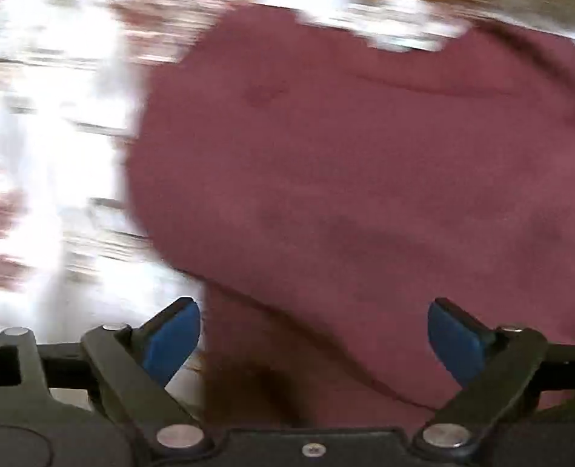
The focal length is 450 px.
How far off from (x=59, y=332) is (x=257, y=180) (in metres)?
0.154

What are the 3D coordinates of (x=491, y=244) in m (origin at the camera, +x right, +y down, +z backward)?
(0.138, 0.009, -0.286)

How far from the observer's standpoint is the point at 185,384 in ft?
0.722

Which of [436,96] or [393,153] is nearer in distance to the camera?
[393,153]

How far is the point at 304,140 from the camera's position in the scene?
12.10 inches

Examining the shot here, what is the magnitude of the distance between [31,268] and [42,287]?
0.015 m

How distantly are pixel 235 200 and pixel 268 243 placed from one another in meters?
0.036

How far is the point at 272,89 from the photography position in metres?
0.330

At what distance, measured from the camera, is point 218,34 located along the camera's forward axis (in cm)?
35.7

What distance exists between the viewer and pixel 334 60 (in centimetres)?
36.3

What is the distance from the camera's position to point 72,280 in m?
0.244

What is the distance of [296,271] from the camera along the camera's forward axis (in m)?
0.261

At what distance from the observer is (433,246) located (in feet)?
0.923

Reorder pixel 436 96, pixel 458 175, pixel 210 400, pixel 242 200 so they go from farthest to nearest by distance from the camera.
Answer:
pixel 436 96
pixel 458 175
pixel 242 200
pixel 210 400

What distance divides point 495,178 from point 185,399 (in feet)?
0.861

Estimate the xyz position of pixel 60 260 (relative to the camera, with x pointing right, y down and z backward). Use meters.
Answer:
(-0.137, 0.018, -0.249)

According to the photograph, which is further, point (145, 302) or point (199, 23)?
point (199, 23)

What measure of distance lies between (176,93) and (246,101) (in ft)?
0.172

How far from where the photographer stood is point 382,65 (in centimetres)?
37.4

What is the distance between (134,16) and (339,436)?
0.388 metres

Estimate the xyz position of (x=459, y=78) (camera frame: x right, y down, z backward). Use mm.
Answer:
(155, -138, -370)

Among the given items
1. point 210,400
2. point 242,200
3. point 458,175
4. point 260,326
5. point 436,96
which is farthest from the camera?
point 436,96
